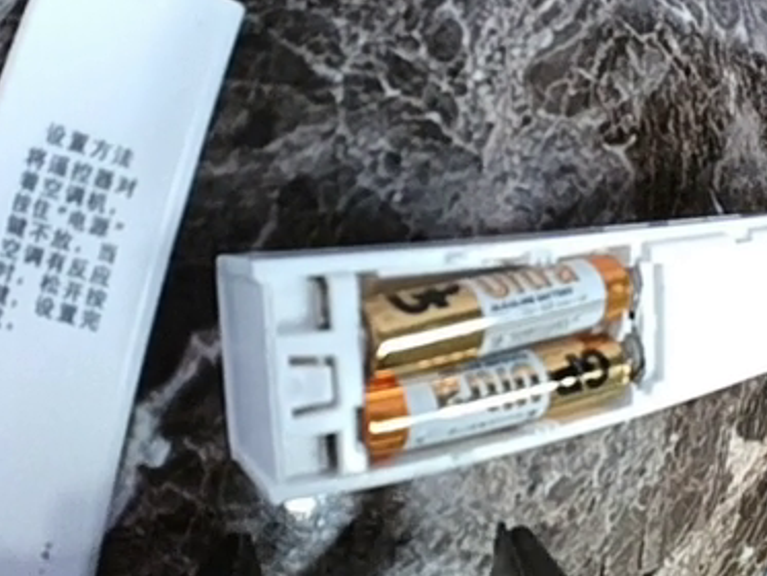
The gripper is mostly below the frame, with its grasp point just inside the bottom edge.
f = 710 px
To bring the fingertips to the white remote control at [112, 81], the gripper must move 1.4 in left, 2.5 in up and 0.9 in forward.
